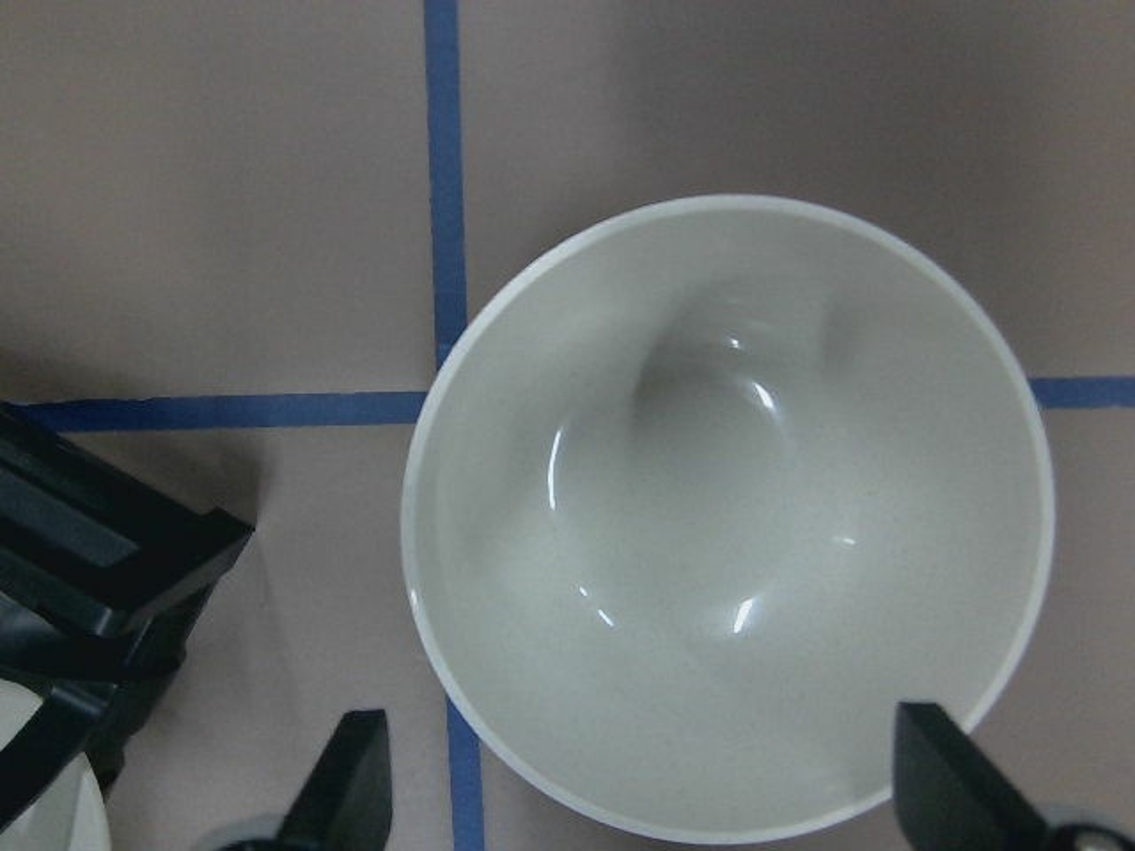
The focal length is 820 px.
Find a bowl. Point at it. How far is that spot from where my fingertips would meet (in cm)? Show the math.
Where the fingertips would meet: at (636, 723), depth ≈ 16.0 cm
Bowl: at (727, 495), depth ≈ 25.5 cm
Ahead = object depth − fingertip depth = 25.5 − 16.0 = 9.5 cm
Right of the fingertips ≈ 3.6 cm
Down from the fingertips ≈ -3.7 cm
Straight-line distance = √(ahead² + right² + down²) = √(9.5² + 3.6² + (-3.7)²) = 10.8 cm
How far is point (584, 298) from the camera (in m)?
0.210
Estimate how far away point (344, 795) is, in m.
0.119
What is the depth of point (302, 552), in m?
0.258
